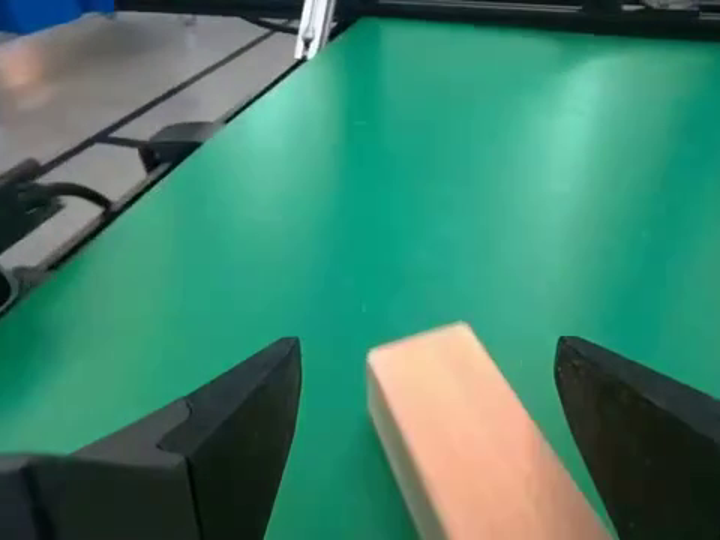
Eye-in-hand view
How far is pixel (x=546, y=435) from where the picture was taken?
[A] 13 cm
[B] 62 cm
[C] 137 cm
[D] 28 cm
[A] 13 cm
Which lies at a shorter distance from the camera: pixel (x=216, y=258) or pixel (x=65, y=486)?
[A] pixel (x=216, y=258)
[B] pixel (x=65, y=486)
[B] pixel (x=65, y=486)
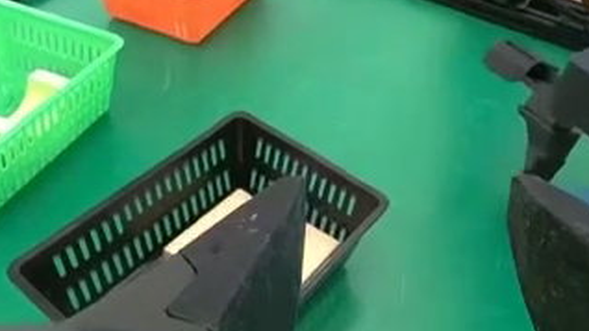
How far is pixel (x=262, y=84) from where the picture was taken?
[A] 47 cm
[B] 90 cm
[A] 47 cm
Which lies at a shorter distance from the camera: pixel (x=471, y=137) or pixel (x=84, y=8)?
[A] pixel (x=84, y=8)
[B] pixel (x=471, y=137)
[B] pixel (x=471, y=137)
